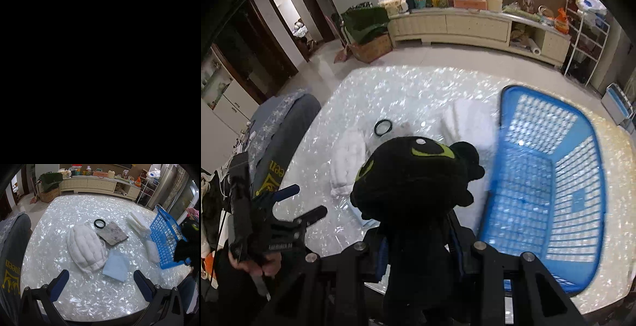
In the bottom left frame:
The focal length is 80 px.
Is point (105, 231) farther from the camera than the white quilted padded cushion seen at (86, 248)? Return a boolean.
True
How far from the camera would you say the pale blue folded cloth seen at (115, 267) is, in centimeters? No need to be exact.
The camera is 21 centimeters from the pale blue folded cloth seen at (115, 267).
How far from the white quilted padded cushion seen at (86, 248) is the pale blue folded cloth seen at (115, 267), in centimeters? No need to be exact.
About 10 centimeters apart.
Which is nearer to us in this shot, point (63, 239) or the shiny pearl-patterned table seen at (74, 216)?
Point (63, 239) is closest.
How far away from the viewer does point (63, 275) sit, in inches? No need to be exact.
Approximately 4 inches.
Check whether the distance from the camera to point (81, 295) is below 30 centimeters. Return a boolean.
True
